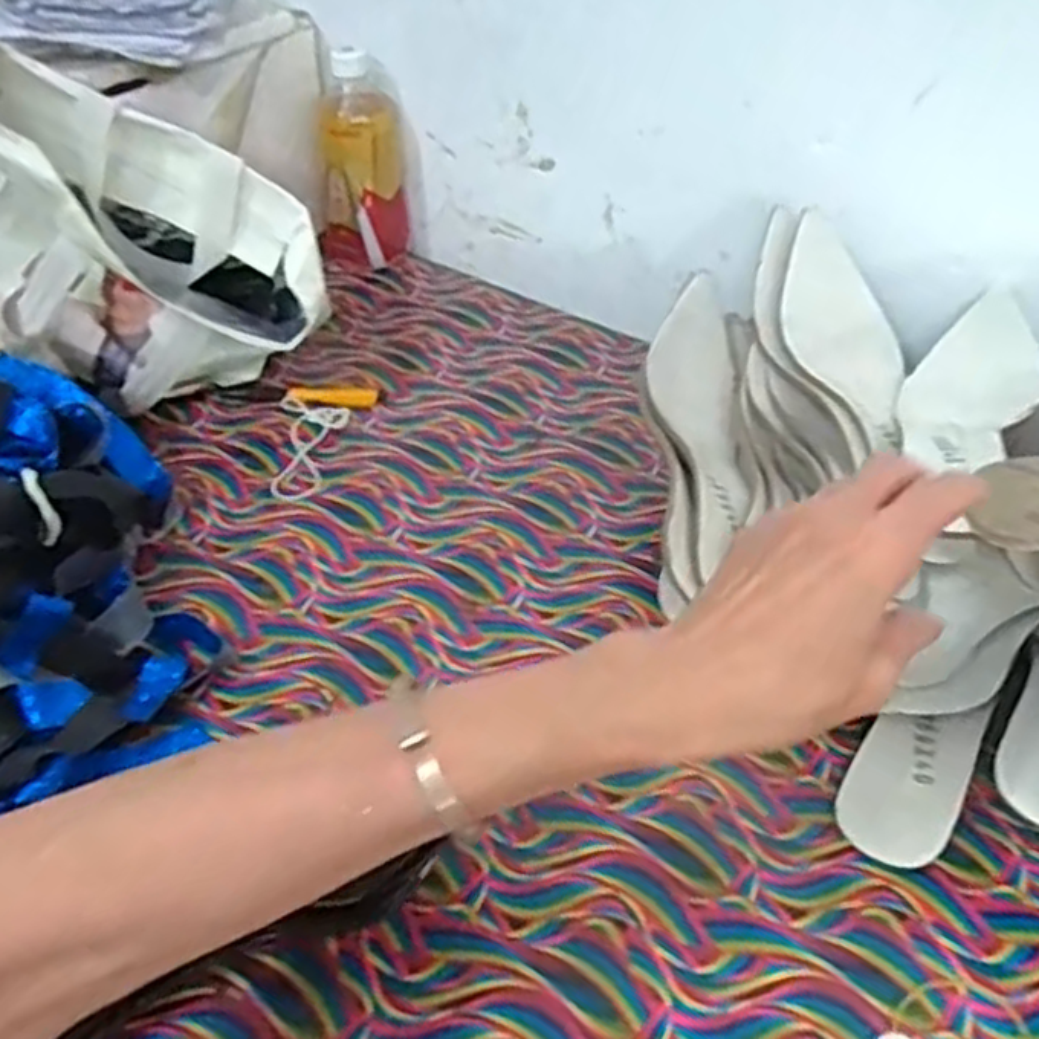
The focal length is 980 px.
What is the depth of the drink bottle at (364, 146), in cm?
86.6
